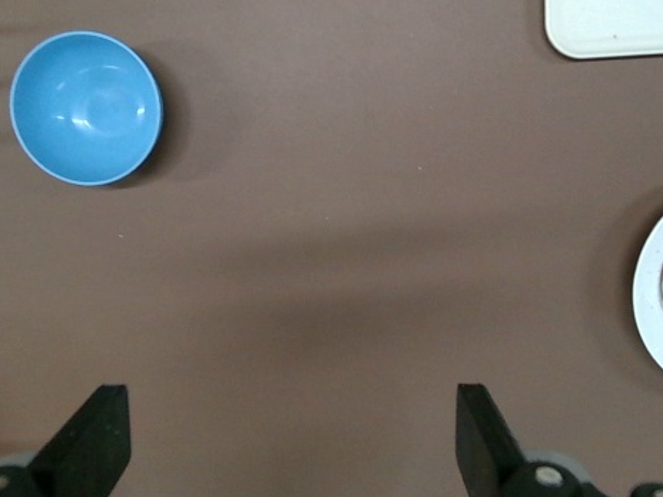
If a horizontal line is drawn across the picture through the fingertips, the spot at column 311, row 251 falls above it.
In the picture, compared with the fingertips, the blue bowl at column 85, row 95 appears higher.
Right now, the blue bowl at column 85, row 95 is 447 mm from the gripper tips.
